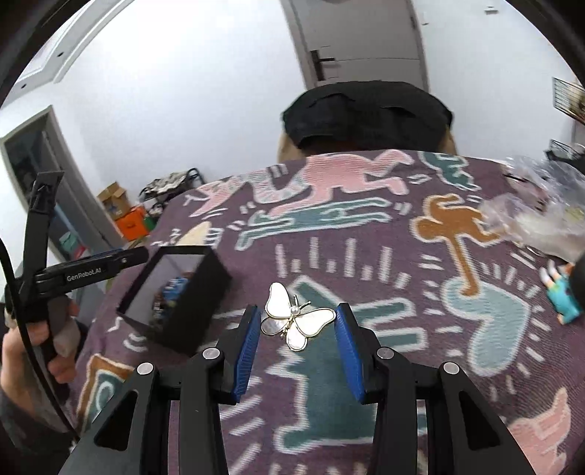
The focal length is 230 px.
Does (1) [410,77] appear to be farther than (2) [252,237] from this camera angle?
Yes

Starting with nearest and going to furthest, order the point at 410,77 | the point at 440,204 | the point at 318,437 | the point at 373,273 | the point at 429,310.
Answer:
the point at 318,437 → the point at 429,310 → the point at 373,273 → the point at 440,204 → the point at 410,77

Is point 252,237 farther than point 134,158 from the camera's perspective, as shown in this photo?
No

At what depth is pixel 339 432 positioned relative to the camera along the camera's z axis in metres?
0.12

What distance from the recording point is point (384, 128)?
0.52 m

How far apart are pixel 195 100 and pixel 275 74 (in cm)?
63.9

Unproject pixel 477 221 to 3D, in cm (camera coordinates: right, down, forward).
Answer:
(26.2, -2.7, 24.6)

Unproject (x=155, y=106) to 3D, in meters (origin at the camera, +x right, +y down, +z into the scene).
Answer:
(-1.136, -1.115, 1.415)

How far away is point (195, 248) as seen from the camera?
0.26 meters

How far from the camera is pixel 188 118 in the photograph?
1510 mm

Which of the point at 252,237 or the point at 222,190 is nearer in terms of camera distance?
the point at 252,237

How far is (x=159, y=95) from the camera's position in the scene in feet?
4.46

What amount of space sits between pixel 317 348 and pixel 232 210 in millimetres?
320

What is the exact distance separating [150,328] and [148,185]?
2037 mm

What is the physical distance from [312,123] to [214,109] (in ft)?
4.29

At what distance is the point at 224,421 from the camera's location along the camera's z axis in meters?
0.15

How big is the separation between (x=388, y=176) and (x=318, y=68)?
1339mm

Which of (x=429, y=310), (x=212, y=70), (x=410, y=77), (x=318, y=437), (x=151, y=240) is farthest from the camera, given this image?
(x=212, y=70)

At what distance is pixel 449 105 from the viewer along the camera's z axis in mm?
996

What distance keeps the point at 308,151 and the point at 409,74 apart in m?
1.33

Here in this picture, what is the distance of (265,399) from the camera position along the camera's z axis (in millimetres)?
160

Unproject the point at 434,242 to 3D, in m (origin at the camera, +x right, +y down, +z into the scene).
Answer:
(0.176, 0.004, 0.244)

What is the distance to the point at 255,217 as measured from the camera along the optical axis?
385 mm
